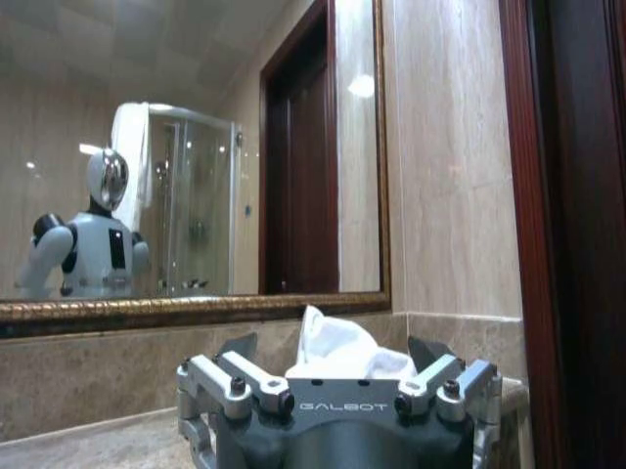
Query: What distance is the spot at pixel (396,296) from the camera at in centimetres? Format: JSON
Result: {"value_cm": 107.9}
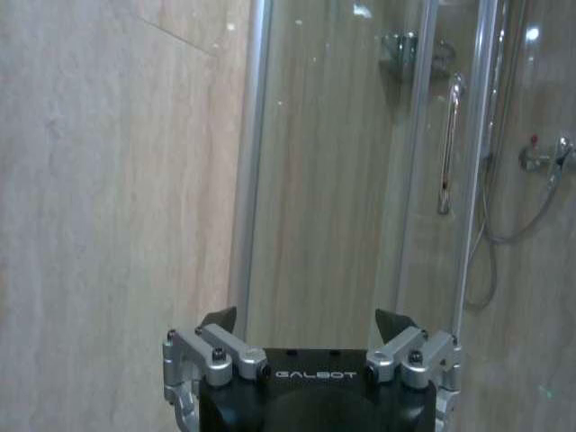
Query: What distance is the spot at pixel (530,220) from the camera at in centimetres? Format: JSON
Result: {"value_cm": 98.2}
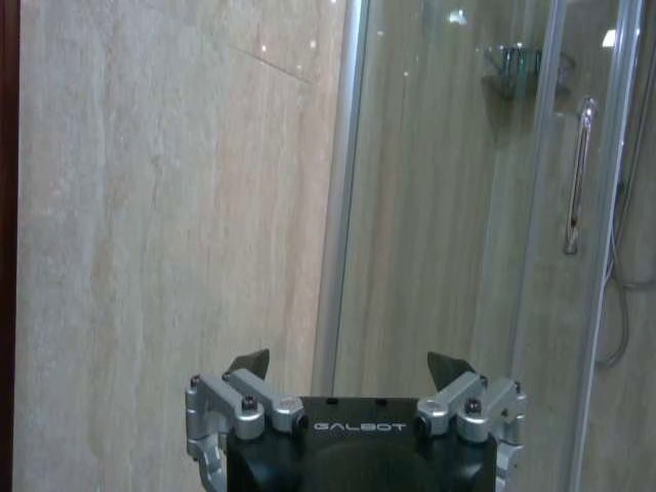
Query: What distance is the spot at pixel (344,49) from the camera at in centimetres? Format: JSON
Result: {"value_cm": 68.9}
